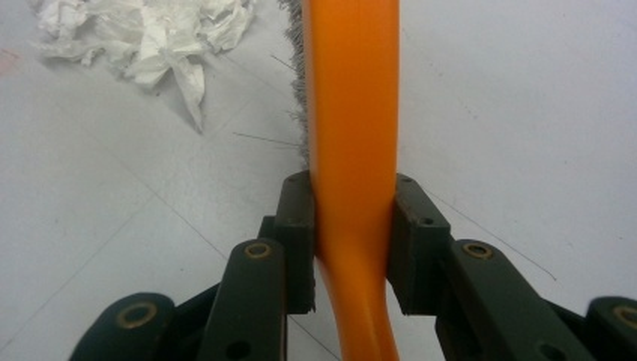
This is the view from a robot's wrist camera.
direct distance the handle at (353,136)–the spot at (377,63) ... 1.8 cm.
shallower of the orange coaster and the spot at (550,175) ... No orange coaster in view.
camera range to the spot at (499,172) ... 17.4 cm.
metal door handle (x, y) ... Metal door handle not found.
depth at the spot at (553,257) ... 15.7 cm.
